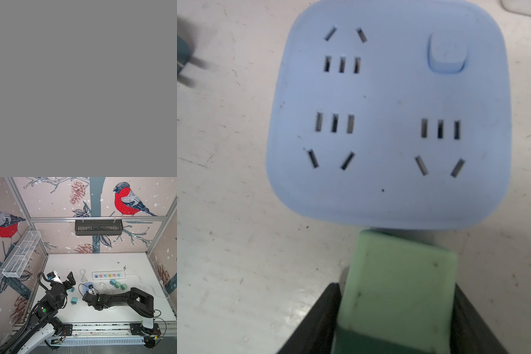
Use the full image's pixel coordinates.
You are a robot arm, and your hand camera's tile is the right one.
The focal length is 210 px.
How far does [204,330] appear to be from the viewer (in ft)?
0.374

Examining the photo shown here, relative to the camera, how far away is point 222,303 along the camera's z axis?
11.4 centimetres

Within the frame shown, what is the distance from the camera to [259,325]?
0.109 meters

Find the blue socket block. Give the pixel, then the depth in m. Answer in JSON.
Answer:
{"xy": [386, 122], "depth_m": 0.081}

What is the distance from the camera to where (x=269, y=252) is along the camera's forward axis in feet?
0.374

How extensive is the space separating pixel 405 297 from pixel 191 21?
19.5 cm

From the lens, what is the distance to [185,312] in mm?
118

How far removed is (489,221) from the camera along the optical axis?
93 mm

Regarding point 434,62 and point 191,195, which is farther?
point 191,195

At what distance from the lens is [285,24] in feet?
0.450

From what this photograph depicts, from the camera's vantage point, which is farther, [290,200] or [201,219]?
[201,219]

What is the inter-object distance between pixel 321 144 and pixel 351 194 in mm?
22

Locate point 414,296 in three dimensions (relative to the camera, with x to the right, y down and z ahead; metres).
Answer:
(0.022, 0.040, 0.072)

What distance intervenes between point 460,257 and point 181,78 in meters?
0.184

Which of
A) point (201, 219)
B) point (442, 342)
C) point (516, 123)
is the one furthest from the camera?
point (201, 219)

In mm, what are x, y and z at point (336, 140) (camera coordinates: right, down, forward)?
(-6, -14, 84)

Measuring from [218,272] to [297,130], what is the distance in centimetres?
8.2

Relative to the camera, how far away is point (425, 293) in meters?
0.072
